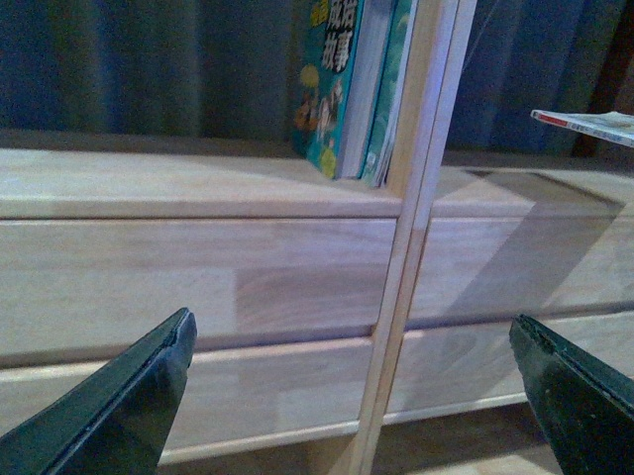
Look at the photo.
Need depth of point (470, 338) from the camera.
Roughly 20.6 in

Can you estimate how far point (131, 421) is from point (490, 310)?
Roughly 19.9 in

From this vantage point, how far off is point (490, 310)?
Roughly 19.9 in

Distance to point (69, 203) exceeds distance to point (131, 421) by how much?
Roughly 9.5 in

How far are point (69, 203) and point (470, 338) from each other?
Roughly 18.9 in

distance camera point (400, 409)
Roughly 21.7 in

